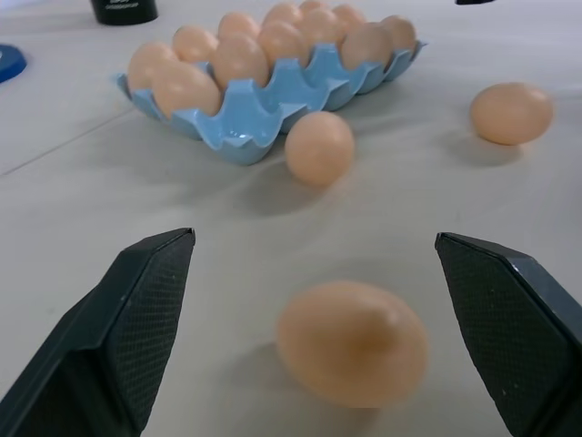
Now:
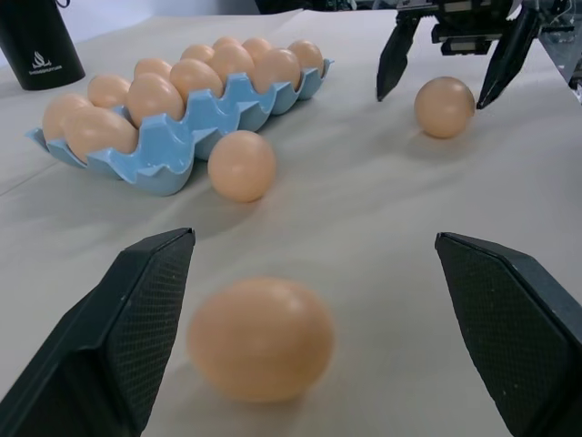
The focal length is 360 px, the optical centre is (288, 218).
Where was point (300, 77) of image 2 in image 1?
[390, 58]
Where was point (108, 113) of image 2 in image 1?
[194, 70]
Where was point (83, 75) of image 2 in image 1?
[157, 14]
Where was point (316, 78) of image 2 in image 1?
[406, 60]
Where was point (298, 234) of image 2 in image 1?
[379, 234]
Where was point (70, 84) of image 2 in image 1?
[144, 23]
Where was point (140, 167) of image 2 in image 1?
[223, 132]
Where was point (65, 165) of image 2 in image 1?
[141, 113]
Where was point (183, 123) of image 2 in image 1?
[267, 90]
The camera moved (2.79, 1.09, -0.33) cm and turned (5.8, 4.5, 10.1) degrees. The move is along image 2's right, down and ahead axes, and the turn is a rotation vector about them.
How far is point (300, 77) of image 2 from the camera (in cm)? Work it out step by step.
Same point in image 1: (390, 58)
Lens distortion: small
With the camera's turn undone = (390, 58) rotated by (-5.8, -4.5, -10.1) degrees = (332, 90)
Parallax in x = 332 - 300 = 32 px
Pixels from centre = 332 - 288 = 44 px
Depth = (focal length * move right - pixels from centre * move ahead) / parallax = (360 * 2.79 - 44 * (-0.33)) / 32 = (1004.4 - (-14.52)) / 32 = 1018.92 / 32 = 31.8 cm
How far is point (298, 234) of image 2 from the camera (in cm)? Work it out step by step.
Same point in image 1: (379, 234)
Lens distortion: small
With the camera's turn undone = (379, 234) rotated by (-5.8, -4.5, -10.1) degrees = (355, 256)
Parallax in x = 355 - 298 = 57 px
Pixels from centre = 355 - 288 = 67 px
Depth = (focal length * move right - pixels from centre * move ahead) / parallax = (360 * 2.79 - 67 * (-0.33)) / 57 = (1004.4 - (-22.11)) / 57 = 1026.51 / 57 = 18.0 cm
